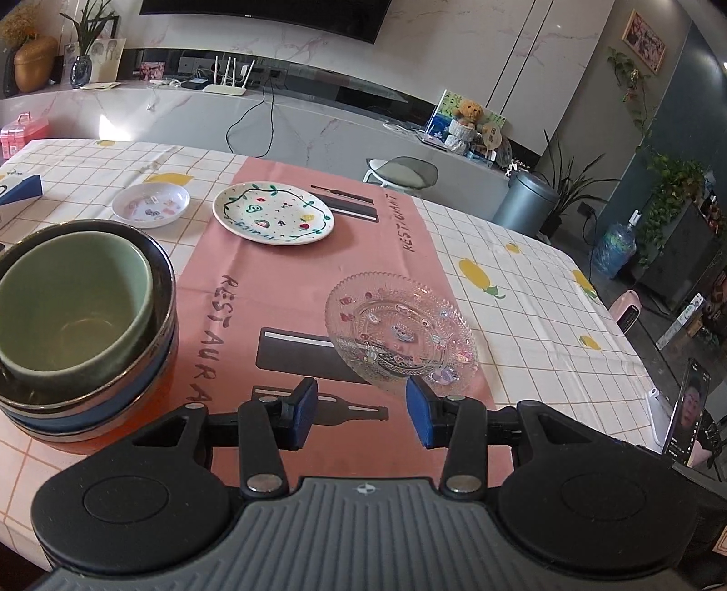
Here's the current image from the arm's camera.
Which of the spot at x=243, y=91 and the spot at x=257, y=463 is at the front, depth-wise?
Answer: the spot at x=257, y=463
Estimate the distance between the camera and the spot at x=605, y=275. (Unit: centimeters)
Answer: 203.8 centimeters
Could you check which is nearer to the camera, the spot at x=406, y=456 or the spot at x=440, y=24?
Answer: the spot at x=406, y=456
